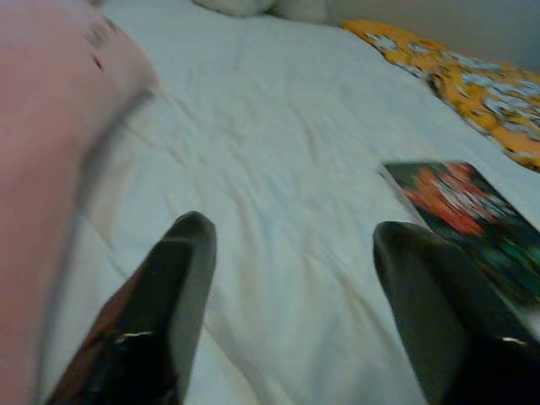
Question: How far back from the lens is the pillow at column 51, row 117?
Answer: 206 mm

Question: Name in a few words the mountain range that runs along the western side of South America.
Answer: The Andes

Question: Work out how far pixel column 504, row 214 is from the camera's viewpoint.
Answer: 397 mm

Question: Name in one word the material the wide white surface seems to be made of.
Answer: Fabric

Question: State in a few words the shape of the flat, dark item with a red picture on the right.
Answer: A flat rectangle

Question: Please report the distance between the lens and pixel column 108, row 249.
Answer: 238 mm

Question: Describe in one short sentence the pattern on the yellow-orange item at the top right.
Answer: It has a busy print of white, grey and yellow shapes.

